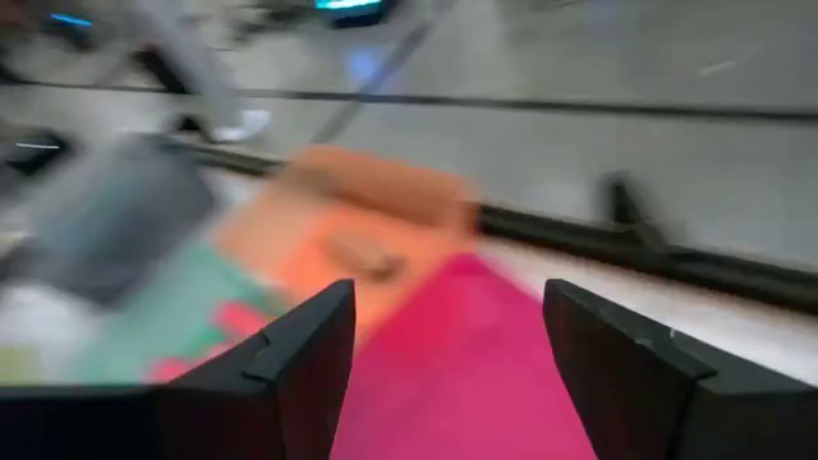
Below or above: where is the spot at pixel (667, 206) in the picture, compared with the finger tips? above
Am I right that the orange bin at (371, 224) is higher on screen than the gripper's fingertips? yes
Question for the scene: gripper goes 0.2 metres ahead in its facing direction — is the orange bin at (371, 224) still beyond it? yes
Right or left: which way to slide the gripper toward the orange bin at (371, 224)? left
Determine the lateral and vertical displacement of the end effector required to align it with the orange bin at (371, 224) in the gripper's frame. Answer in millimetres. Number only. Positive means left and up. [43, -75]
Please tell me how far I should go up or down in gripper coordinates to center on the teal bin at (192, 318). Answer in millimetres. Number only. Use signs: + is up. -159
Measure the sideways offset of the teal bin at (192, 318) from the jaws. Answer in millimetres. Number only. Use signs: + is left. 212
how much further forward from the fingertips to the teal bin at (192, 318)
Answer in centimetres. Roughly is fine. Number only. 24
